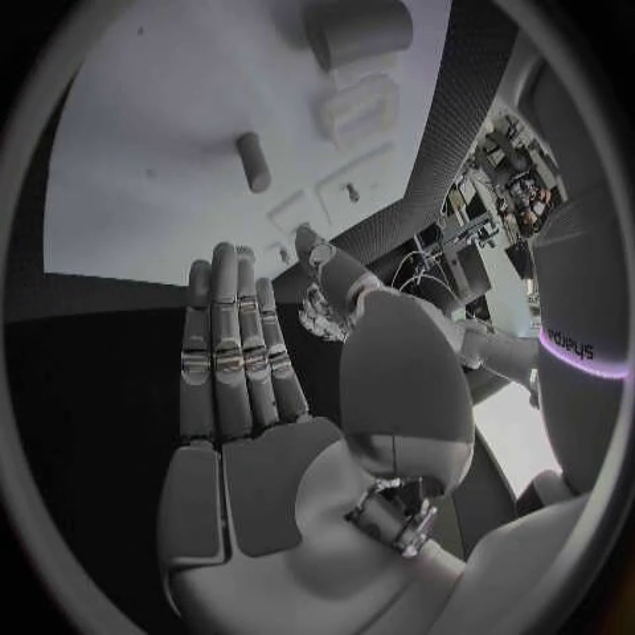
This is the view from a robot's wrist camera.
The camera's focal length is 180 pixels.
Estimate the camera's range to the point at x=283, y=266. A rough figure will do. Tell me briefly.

The point at x=283, y=266 sits 37 centimetres from the camera.

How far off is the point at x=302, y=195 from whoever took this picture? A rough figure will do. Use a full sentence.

Looking through the camera, the point at x=302, y=195 is about 20 centimetres away.

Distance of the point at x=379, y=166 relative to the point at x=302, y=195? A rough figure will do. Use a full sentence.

Measured in 3D, the distance from the point at x=302, y=195 to the point at x=379, y=166 is 11 centimetres.

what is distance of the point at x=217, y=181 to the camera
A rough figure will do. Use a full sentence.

From the viewpoint of this photo, the point at x=217, y=181 is 13 centimetres away.

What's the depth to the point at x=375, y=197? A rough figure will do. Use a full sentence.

The distance from the camera to the point at x=375, y=197 is 27 centimetres.

